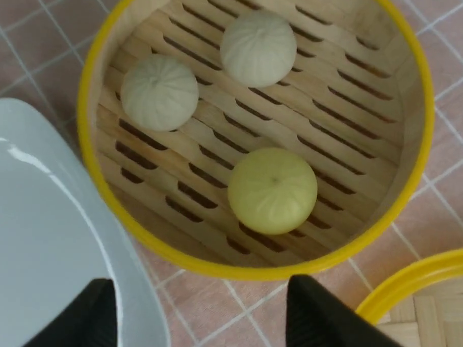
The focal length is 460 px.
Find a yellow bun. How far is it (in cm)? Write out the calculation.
Pixel: (272, 190)
Opposite edges: (230, 178), (315, 204)
Size in the image = sqrt((315 - 230)^2 + (204 - 178)^2) = 89 px
Physical size ≈ 5.2 cm
Depth = focal length * physical size / size in the image = 460 * 5.2 / 89 = 26.9 cm
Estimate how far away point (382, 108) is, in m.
0.309
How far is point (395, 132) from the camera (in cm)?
30.2
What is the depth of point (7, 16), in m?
0.368
